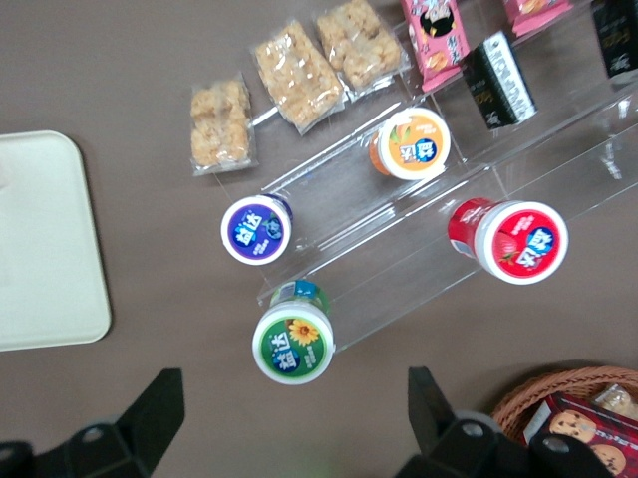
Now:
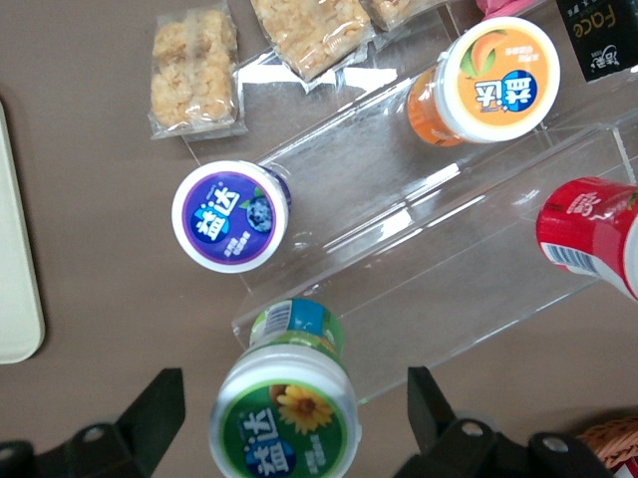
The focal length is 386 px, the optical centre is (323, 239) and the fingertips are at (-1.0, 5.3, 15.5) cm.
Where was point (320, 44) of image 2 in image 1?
[309, 105]
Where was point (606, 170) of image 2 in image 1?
[490, 192]
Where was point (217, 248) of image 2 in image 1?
[249, 250]
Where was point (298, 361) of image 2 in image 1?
[299, 307]
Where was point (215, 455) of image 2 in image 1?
[257, 359]
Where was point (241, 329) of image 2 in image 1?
[264, 301]
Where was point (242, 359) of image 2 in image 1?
[268, 310]
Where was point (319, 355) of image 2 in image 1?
[311, 305]
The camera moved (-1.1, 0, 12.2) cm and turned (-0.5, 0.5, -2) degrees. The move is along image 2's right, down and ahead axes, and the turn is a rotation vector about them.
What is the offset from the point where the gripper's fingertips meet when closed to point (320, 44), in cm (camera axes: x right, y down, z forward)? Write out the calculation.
Match in image 1: (309, 105)
Lens distortion: small
With the camera's turn undone = (309, 105) rotated by (0.5, -0.5, 2) degrees = (310, 101)
Shift in y = 101 - 44 = 57 px
Pixels from centre = 101 - 239 = -138 px
Depth = (focal length * move down - pixels from centre * move ahead) / shift = (386 * 0 - (-138) * 12.2) / 57 = (0 - (-1683.6)) / 57 = 1683.6 / 57 = 29.5 cm
Right of the camera: about -0.2 cm
Down from the camera: about -15.1 cm
Offset = (right, down, depth) - fingertips = (-0.2, -15.1, 29.5) - (-1.0, 5.3, 15.5) = (0.8, -20.4, 14.0) cm
Between the fingers? no
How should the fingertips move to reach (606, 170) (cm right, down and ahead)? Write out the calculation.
Match in image 1: (490, 192)
Lens distortion: small
With the camera's turn undone = (490, 192) rotated by (0.5, -0.5, 2) degrees = (488, 195)
Shift in x = 488 - 606 = -118 px
Pixels from centre = 488 - 323 = 165 px
Depth = (focal length * move right - pixels from centre * move ahead) / shift = (386 * (-1.1) - 165 * 12.2) / (-118) = (-424.6 - 2013) / (-118) = -2437.6 / (-118) = 20.7 cm
Right of the camera: about 15.4 cm
Down from the camera: about -3.8 cm
Offset = (right, down, depth) - fingertips = (15.4, -3.8, 20.7) - (-1.0, 5.3, 15.5) = (16.4, -9.1, 5.2) cm
Between the fingers? no
